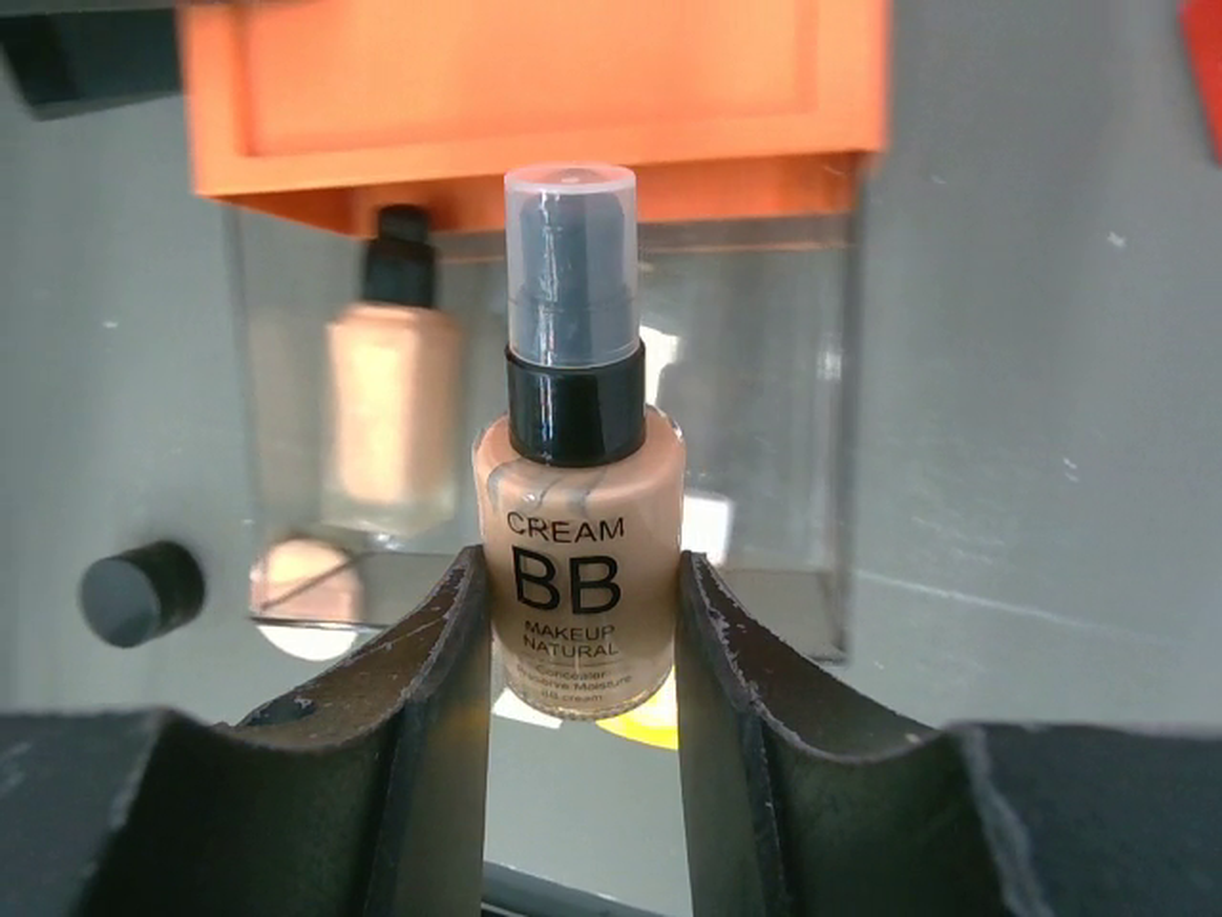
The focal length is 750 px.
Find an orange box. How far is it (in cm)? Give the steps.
Pixel: (333, 109)
Opposite edges: (189, 117), (884, 117)
Size in the image = 884 - 189 = 695 px
True size ≈ 16.4 cm
Depth = focal length * true size / size in the image = 750 * 16.4 / 695 = 17.7 cm
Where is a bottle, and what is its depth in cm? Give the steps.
Pixel: (579, 469)
Opposite edges: (579, 165), (579, 717)
Size in the image = 717 - 165 = 552 px
True size ≈ 9.6 cm
Depth = focal length * true size / size in the image = 750 * 9.6 / 552 = 13.0 cm
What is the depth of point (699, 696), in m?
0.10
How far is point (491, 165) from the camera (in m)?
0.17
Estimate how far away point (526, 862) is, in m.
0.36
